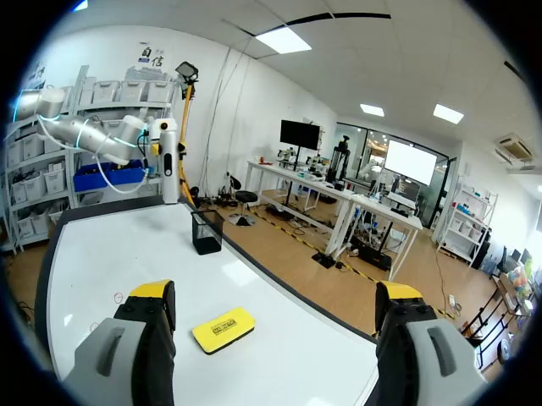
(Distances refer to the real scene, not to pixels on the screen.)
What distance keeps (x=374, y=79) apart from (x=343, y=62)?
0.70 metres

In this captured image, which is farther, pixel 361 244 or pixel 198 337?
pixel 361 244

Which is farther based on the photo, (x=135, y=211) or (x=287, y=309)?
(x=135, y=211)

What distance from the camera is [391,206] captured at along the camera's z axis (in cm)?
169.1

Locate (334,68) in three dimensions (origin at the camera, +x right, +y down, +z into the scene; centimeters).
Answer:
(103.3, -244.3, 232.8)

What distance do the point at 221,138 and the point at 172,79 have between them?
55.20 inches

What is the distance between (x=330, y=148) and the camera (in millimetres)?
5671

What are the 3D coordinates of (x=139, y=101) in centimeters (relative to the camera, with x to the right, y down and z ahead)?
(-132.3, -102.3, 112.0)

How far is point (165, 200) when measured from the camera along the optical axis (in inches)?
15.73

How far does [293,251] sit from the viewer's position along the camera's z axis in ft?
6.41

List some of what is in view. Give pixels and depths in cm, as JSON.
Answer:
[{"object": "eraser", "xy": [222, 328], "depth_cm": 23.7}]

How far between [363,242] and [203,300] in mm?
2524

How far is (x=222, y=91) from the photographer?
7.540ft

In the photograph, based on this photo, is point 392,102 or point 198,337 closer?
point 198,337

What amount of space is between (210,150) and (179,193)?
95.68 inches

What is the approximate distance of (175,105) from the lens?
1841 mm

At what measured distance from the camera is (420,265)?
6.596 feet

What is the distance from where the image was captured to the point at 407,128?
386.0 cm
